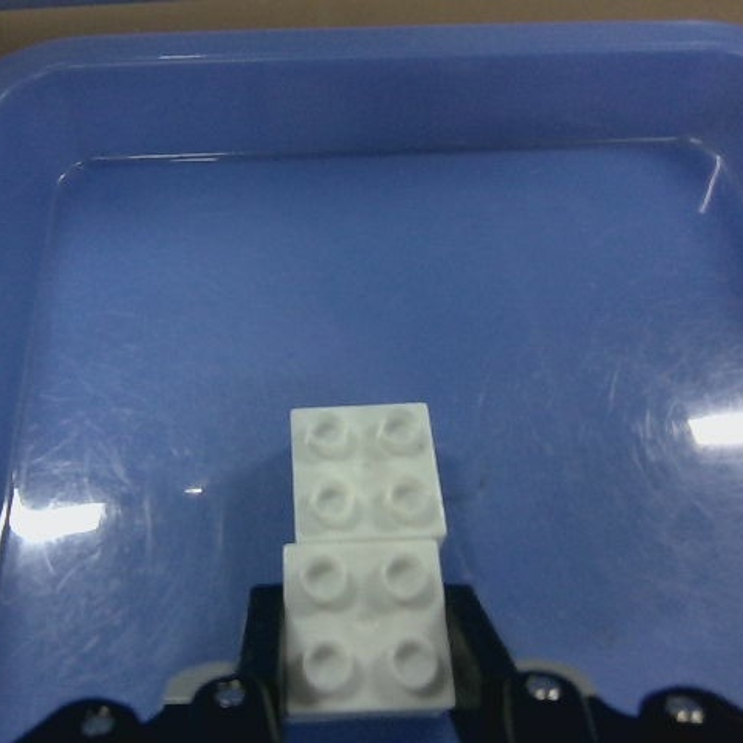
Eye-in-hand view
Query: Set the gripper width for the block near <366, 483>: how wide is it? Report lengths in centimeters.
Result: approximately 3.2 centimeters
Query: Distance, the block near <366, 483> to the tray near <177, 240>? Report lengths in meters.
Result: approximately 0.105 meters
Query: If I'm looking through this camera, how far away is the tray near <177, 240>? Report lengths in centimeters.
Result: approximately 22.0 centimeters
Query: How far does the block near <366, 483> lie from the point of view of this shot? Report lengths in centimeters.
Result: approximately 15.7 centimeters
